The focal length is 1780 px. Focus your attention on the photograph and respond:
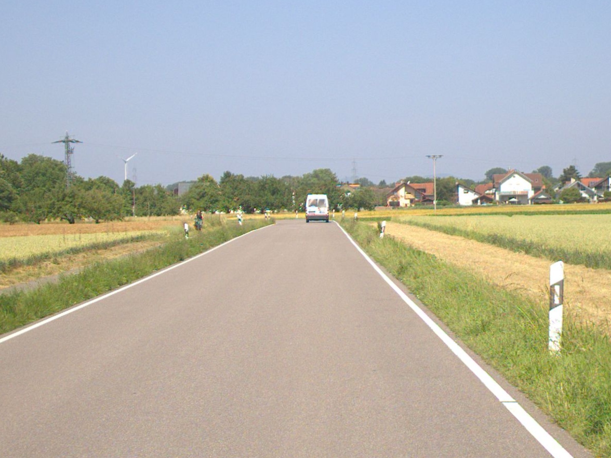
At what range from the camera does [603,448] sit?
36.8 feet

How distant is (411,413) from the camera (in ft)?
43.6

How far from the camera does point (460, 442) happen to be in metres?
11.6

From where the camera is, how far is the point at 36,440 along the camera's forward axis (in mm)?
12070

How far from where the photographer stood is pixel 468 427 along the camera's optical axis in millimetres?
12366

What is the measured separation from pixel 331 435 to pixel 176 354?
7003 millimetres

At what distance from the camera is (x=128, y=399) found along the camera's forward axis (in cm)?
1444

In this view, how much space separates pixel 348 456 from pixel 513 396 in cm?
374

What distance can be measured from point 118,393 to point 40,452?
367 centimetres

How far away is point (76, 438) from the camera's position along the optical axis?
480 inches

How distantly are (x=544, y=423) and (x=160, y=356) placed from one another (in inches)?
262

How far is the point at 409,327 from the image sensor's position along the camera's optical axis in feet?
74.2

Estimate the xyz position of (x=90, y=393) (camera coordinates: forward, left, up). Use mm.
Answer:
(15080, 1817, -1381)

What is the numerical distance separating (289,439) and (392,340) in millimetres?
8424

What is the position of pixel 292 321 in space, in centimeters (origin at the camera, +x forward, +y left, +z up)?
(2377, 17, -122)

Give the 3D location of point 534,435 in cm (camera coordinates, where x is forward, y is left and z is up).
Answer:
(1191, -154, -138)

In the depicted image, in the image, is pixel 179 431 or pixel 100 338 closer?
pixel 179 431

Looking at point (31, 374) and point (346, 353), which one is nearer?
point (31, 374)

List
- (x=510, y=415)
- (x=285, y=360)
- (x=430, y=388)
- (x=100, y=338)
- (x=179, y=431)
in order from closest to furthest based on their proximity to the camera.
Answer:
(x=179, y=431) → (x=510, y=415) → (x=430, y=388) → (x=285, y=360) → (x=100, y=338)

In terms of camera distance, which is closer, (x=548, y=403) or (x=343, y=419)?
(x=343, y=419)

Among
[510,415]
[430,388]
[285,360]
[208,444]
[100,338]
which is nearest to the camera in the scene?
[208,444]

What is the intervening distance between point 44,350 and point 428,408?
8.14m

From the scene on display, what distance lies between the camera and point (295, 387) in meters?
15.1
